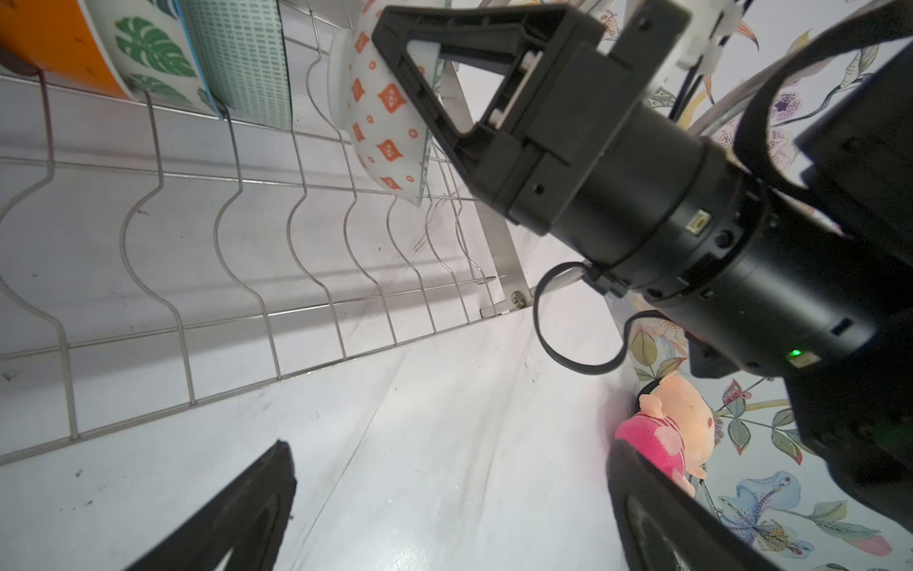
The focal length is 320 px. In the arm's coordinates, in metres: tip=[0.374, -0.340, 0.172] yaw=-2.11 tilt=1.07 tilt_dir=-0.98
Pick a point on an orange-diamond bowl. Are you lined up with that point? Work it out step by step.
Orange-diamond bowl: at (381, 113)
Spot straight below the gripper: (294, 454)
Offset right in the picture ≈ -0.026 m (measured parallel to the ground, though from here the point appears right of the landing spot)
Offset up in the picture ≈ 0.136 m
Picture right, in the arm's axes = (cos(yaw), sin(yaw)) = (cos(-2.11), sin(-2.11)) = (-0.513, -0.858)
Picture up, in the arm's axes = (-sin(yaw), cos(yaw)) = (0.858, -0.513)
Move = offset right * picture right + offset up * picture up = -0.026 * (-0.513, -0.858) + 0.136 * (0.858, -0.513) = (0.130, -0.047) m
New position = tip + move = (0.374, -0.340) + (0.130, -0.047) = (0.504, -0.387) m
Length of the move = sqrt(0.130^2 + (-0.047)^2) = 0.138 m
Lined up (within 0.02 m)? 0.138 >= 0.02, so no
